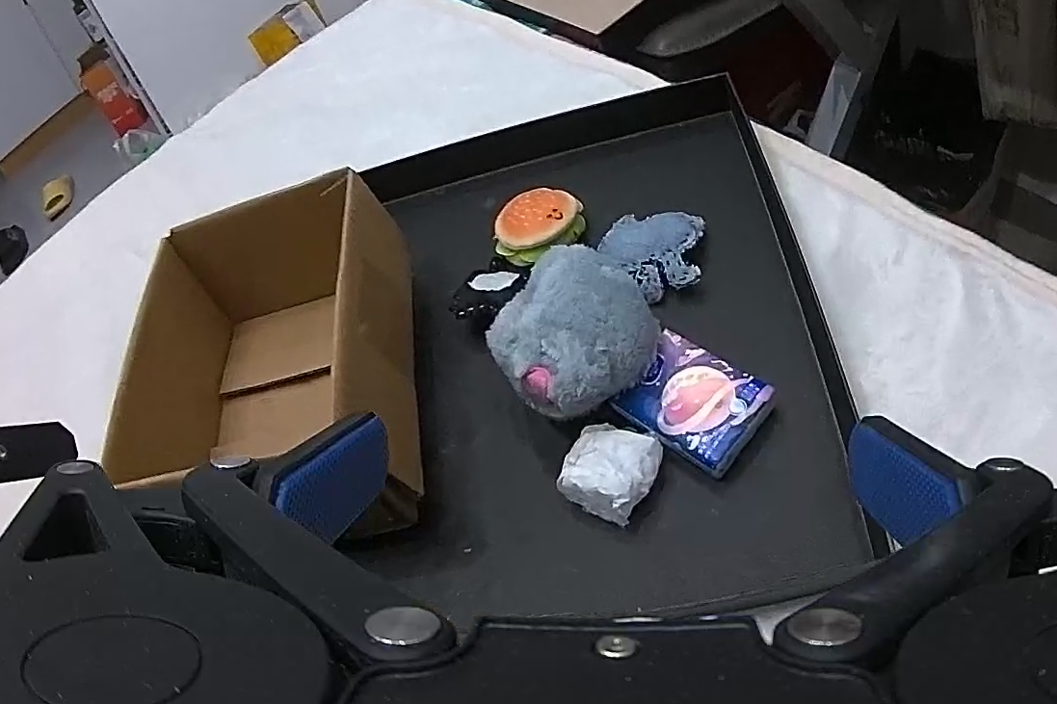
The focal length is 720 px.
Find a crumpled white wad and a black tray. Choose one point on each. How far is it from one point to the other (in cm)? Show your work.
Crumpled white wad: at (612, 469), depth ≈ 32.0 cm
Black tray: at (750, 285), depth ≈ 40.9 cm
Offset across the image ≈ 11.3 cm
Depth offset = 40.9 - 32.0 = 8.9 cm
Straight-line distance = √(offset across the image² + depth offset²) = √(11.3² + 8.9²) = 14.4 cm
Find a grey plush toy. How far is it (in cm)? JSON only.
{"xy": [573, 344], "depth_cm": 32.2}
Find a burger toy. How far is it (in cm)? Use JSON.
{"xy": [540, 219], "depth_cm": 43.7}
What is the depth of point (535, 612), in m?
0.306
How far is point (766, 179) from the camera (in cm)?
42.9
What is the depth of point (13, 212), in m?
1.840
